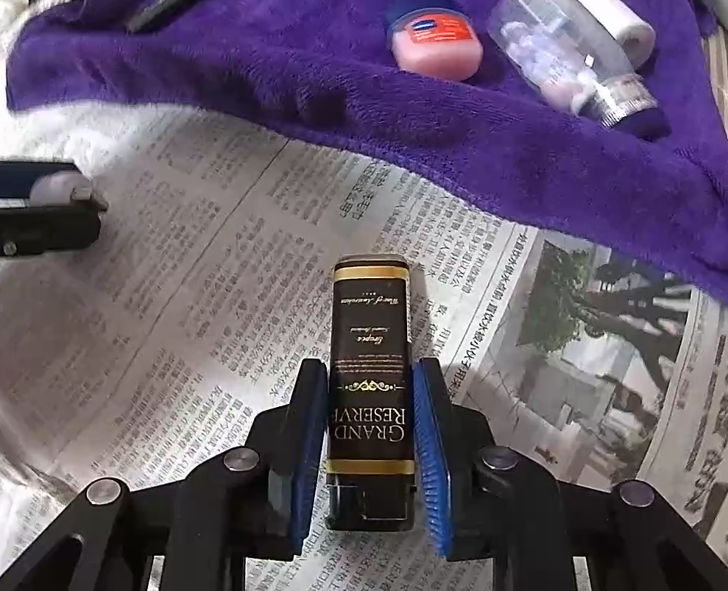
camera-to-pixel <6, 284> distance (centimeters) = 15
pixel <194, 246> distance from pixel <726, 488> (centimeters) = 20
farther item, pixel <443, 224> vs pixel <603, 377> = pixel <443, 224>
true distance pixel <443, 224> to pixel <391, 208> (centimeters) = 2
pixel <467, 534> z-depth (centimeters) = 6
